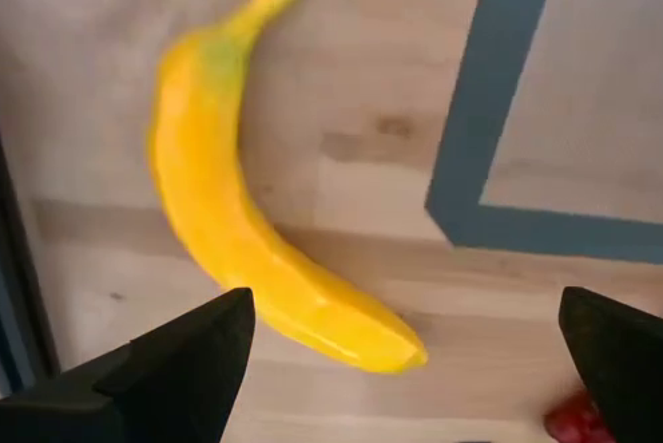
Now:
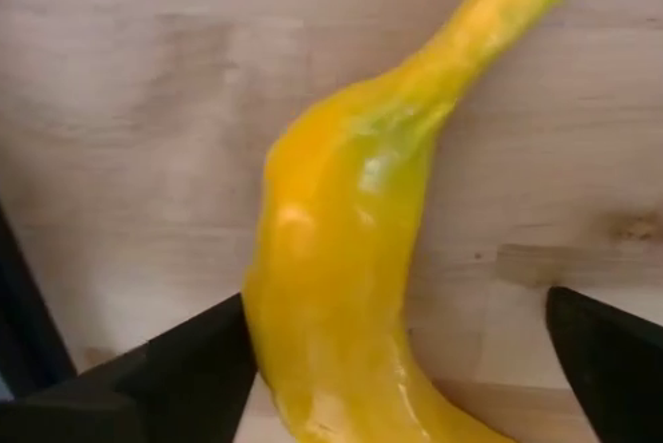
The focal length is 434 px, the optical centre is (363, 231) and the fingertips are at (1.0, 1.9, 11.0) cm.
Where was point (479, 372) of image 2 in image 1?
[316, 220]
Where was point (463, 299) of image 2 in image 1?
[303, 166]
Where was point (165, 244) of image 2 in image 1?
[112, 110]
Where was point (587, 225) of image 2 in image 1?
[368, 123]
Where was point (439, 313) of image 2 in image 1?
[289, 175]
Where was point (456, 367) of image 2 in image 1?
[302, 216]
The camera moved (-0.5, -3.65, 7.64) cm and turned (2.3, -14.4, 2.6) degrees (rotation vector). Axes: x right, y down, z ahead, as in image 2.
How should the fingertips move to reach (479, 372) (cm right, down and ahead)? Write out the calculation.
In image 1: (316, 220)
Lens distortion: small
Corrected for the turn = (316, 220) rotated by (-2.3, 14.4, -2.6) degrees = (426, 237)
Shift in y = 237 - 372 = -135 px
Pixels from centre = 237 - 231 = 6 px
Depth = (focal length * move down - pixels from centre * move ahead) / shift = (434 * (-3.65) - 6 * 7.64) / (-135) = (-1584.1 - 45.84) / (-135) = -1629.94 / (-135) = 12.1 cm
Right of the camera = (x - centre x) * depth / focal length = (479 - 363) * 12.1 / 434 = 3.2 cm
Down from the camera = (y - centre y) * depth / focal length = (372 - 231) * 12.1 / 434 = 3.9 cm
Offset = (right, down, depth) - fingertips = (3.2, 3.9, 12.1) - (1.0, 1.9, 11.0) = (2.2, 2.0, 1.1) cm
Between the fingers? no
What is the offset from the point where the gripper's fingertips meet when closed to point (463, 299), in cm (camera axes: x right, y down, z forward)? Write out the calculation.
In image 1: (303, 166)
Lens distortion: small
Corrected for the turn = (303, 166) rotated by (-2.3, 14.4, -2.6) degrees = (410, 184)
Shift in y = 184 - 299 = -115 px
Pixels from centre = 184 - 231 = -47 px
Depth = (focal length * move down - pixels from centre * move ahead) / shift = (434 * (-3.65) - (-47) * 7.64) / (-115) = (-1584.1 - (-359.08)) / (-115) = -1225.02 / (-115) = 10.7 cm
Right of the camera = (x - centre x) * depth / focal length = (463 - 363) * 10.7 / 434 = 2.5 cm
Down from the camera = (y - centre y) * depth / focal length = (299 - 231) * 10.7 / 434 = 1.7 cm
Offset = (right, down, depth) - fingertips = (2.5, 1.7, 10.7) - (1.0, 1.9, 11.0) = (1.5, -0.2, -0.3) cm
Between the fingers? yes
